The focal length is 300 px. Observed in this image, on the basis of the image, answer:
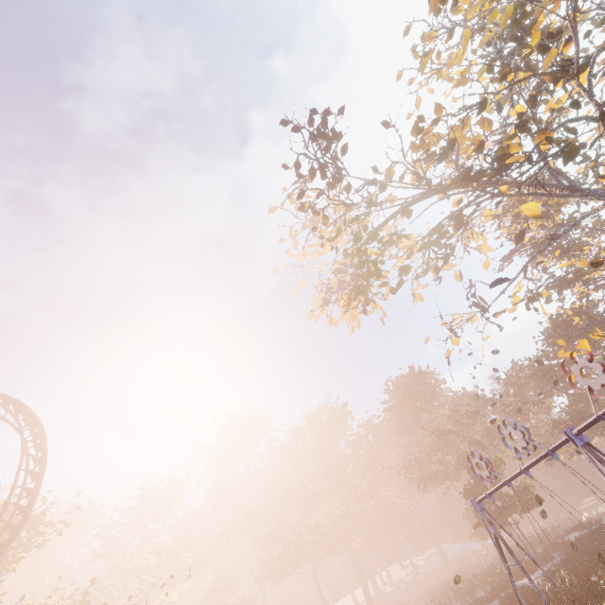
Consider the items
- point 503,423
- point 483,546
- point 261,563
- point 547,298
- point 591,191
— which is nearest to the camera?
point 503,423

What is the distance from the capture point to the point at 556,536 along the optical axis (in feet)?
125

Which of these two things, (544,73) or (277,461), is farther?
(277,461)

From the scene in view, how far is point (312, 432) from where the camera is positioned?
6550cm

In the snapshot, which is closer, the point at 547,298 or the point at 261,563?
the point at 547,298

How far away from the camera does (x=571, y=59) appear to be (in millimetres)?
14125

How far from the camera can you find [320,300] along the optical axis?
23219 millimetres

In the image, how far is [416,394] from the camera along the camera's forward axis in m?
50.0

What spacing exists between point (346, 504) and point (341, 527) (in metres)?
23.2

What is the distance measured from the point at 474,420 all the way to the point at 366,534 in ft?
160

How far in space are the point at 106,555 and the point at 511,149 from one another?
70267mm

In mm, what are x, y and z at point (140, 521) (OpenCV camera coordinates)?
(-26713, 36059, 49844)

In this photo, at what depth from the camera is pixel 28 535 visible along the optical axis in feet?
77.2

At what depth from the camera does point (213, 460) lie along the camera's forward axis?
6438 cm

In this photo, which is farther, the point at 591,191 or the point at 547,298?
the point at 547,298

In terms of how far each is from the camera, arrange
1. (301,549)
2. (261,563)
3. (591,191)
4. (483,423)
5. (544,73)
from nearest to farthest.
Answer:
(544,73) < (591,191) < (483,423) < (301,549) < (261,563)

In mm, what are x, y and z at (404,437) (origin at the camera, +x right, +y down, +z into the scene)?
(24250, 32146, 72188)

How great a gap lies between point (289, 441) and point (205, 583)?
126ft

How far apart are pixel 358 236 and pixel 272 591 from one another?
85463 mm

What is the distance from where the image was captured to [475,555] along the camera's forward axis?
194 feet

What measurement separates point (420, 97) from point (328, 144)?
328 inches

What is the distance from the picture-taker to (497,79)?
17.4 meters

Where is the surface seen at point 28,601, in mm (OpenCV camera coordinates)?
(-22363, 24448, 24719)
